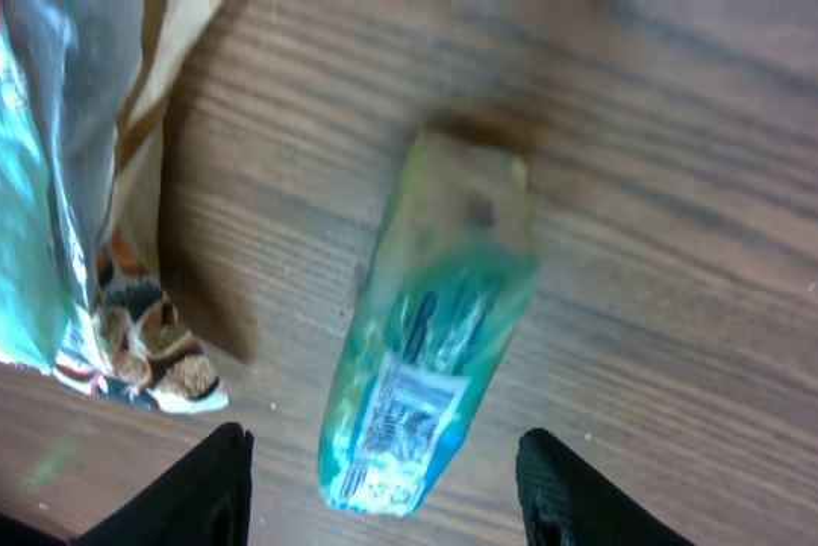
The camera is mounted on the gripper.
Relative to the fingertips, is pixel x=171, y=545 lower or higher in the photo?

lower

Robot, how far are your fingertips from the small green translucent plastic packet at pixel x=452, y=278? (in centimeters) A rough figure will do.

4 cm

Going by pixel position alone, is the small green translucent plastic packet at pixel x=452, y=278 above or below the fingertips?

above

